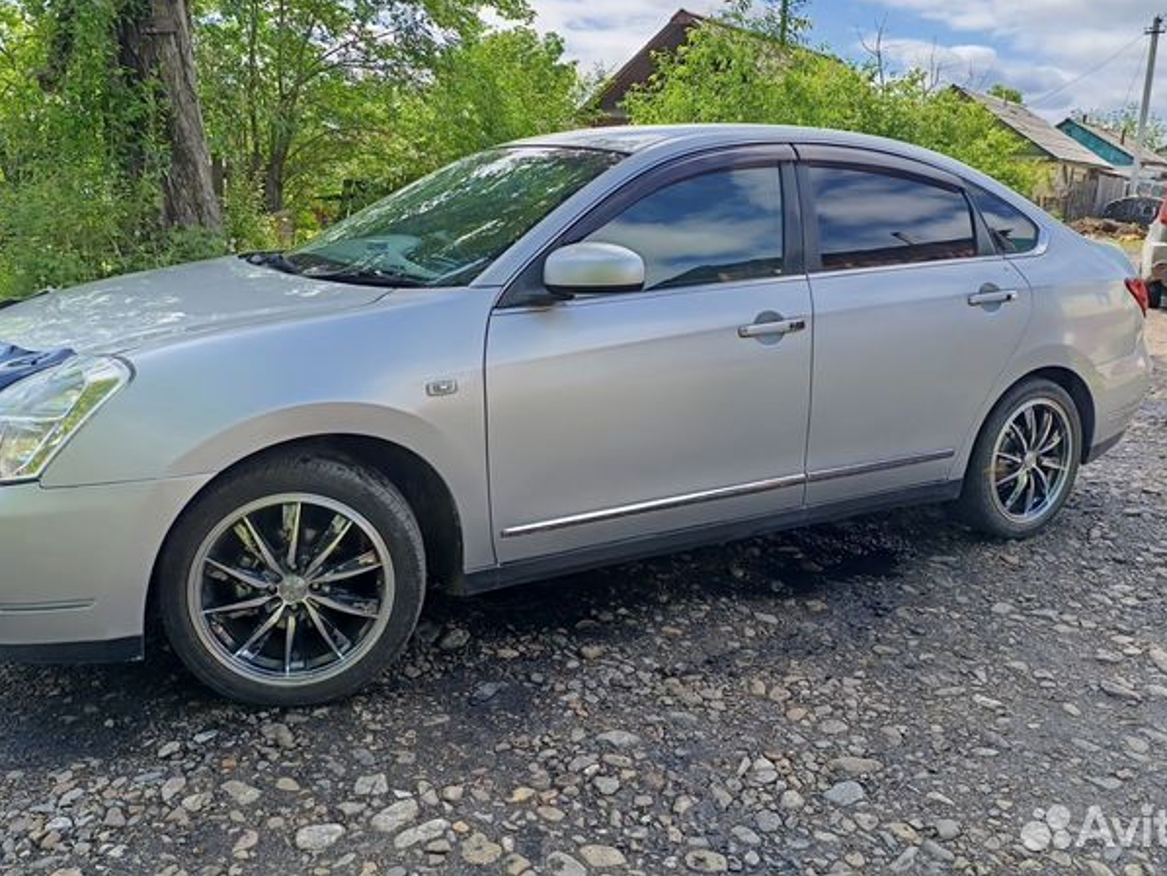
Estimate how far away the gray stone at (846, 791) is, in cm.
243.6
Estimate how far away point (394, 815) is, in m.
2.29
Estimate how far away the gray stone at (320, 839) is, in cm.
221.9
